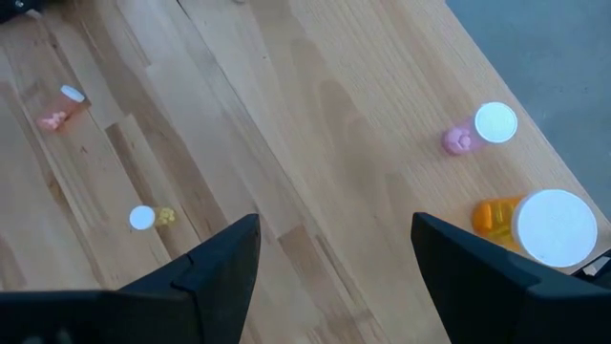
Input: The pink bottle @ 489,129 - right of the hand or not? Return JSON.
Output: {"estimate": true}
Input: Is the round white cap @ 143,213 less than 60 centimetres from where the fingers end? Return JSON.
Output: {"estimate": true}
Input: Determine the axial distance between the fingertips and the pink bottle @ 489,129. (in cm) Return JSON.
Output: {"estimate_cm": 9.5}
